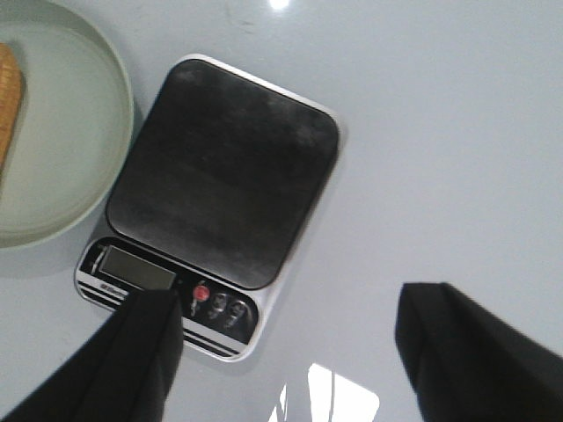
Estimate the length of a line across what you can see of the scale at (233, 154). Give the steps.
Actual size ≈ 13.7 cm
Opposite edges: (124, 166), (296, 244)
Size in pixels = √((296 - 124)² + (244 - 166)²) = 189 px
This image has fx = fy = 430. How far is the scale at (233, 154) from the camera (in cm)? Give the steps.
Depth = focal length · actual size / size in pixels = 430 · 13.7 / 189 = 31.2 cm
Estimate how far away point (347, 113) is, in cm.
35.5
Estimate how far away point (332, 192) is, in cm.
35.1
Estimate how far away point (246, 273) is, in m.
0.310
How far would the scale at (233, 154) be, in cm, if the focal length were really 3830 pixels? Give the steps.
Depth = focal length · actual size / size in pixels = 3830 · 13.7 / 189 = 277.6 cm
